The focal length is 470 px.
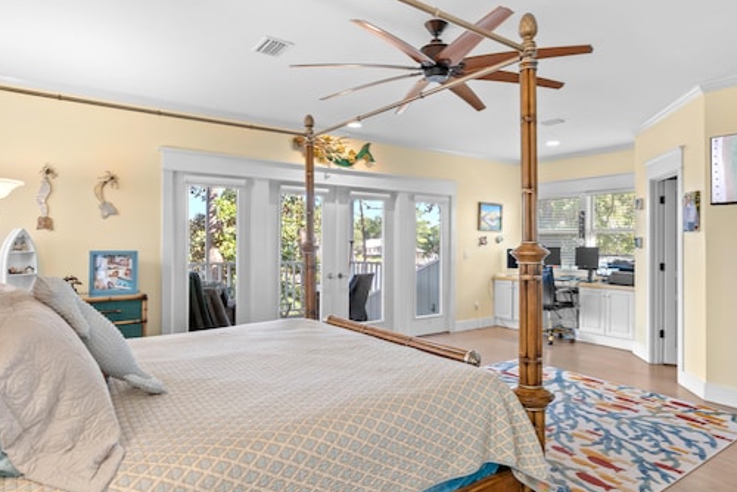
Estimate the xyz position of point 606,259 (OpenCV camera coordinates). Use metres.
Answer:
(3.34, 0.20, 6.44)

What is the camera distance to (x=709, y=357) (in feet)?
12.2

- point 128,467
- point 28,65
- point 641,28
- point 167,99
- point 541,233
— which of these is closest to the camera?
point 128,467

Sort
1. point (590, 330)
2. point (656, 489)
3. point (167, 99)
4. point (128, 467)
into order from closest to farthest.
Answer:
1. point (128, 467)
2. point (656, 489)
3. point (167, 99)
4. point (590, 330)

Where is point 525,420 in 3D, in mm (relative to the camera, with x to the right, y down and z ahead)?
(630, 700, 1834)

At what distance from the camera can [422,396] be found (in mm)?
1680

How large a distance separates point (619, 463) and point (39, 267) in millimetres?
4455

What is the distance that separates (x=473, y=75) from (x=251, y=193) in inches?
132

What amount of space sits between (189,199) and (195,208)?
105 mm

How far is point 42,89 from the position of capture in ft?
13.2

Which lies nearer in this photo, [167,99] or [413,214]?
[167,99]

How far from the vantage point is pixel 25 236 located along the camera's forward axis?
3839mm

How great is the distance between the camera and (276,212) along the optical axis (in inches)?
208

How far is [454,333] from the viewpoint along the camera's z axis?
21.7ft

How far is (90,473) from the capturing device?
113 cm

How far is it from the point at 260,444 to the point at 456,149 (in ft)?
18.9

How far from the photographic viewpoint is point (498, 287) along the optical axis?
7142 millimetres

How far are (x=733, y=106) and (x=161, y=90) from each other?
468cm

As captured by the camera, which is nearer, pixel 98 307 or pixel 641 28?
pixel 641 28

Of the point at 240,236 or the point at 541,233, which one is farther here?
the point at 541,233

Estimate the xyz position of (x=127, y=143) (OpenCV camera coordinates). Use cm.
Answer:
(-214, -91, 435)

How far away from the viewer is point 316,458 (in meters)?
1.37

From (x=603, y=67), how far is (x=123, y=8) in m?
3.20
